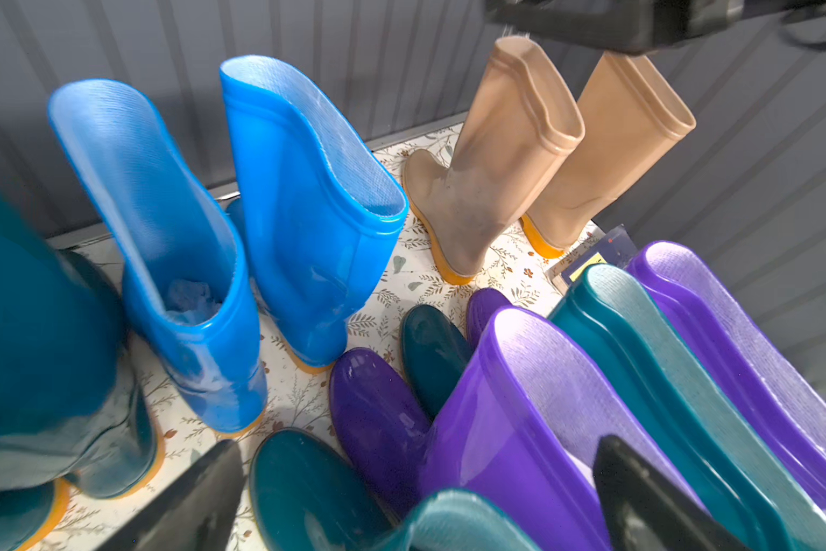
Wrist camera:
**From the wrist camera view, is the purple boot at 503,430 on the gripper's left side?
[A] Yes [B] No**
[B]

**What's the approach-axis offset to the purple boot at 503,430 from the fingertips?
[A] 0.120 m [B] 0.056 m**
[B]

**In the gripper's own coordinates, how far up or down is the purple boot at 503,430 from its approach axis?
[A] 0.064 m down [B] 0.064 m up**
[A]

